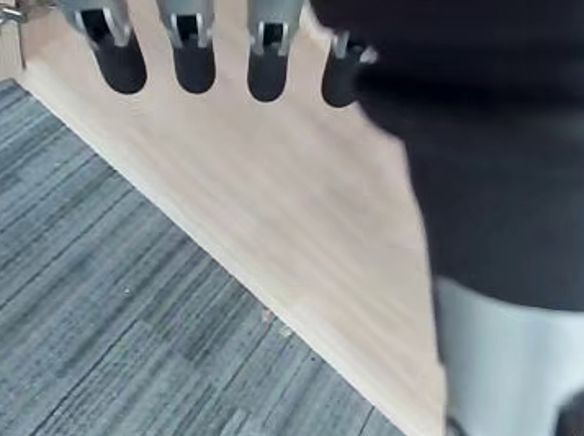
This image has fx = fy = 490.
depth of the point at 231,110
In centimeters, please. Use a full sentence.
The estimated depth of the point at 231,110 from the camera is 62.9 centimeters.
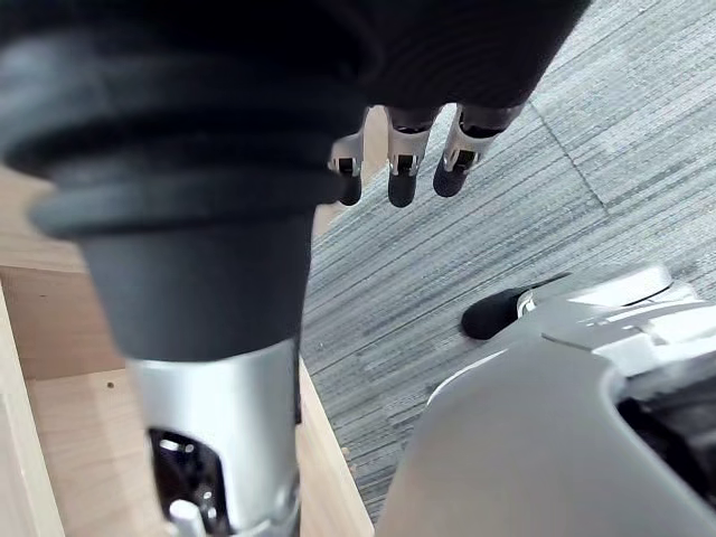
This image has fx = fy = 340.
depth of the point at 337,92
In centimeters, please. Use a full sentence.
The estimated depth of the point at 337,92 from the camera is 5.6 centimeters.
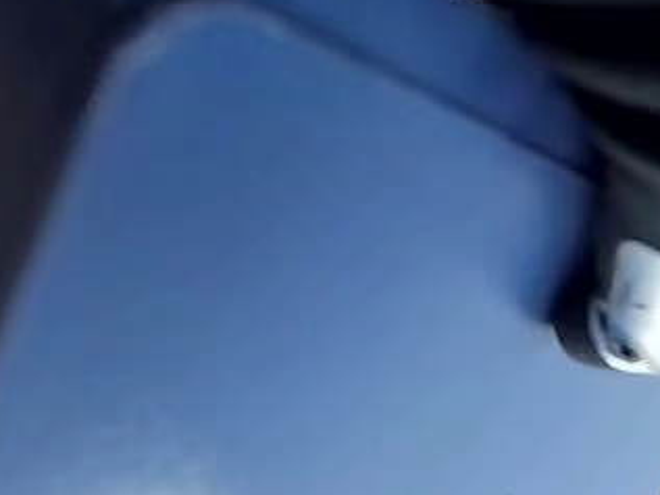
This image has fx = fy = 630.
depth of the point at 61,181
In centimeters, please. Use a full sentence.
The estimated depth of the point at 61,181 from the camera is 4.5 centimeters.
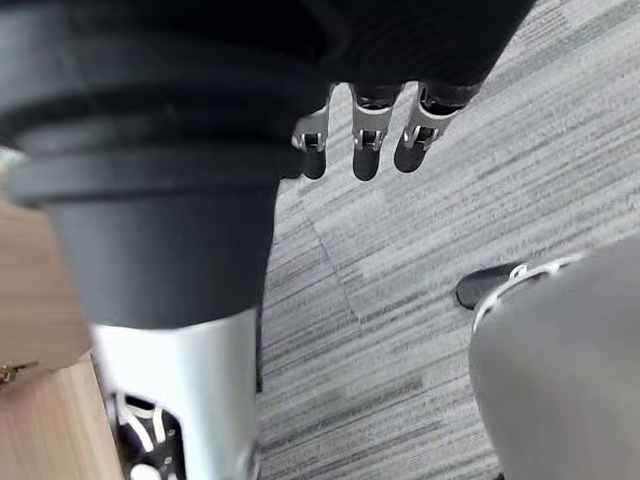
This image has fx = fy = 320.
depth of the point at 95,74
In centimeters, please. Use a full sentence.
The estimated depth of the point at 95,74 from the camera is 4.2 centimeters.
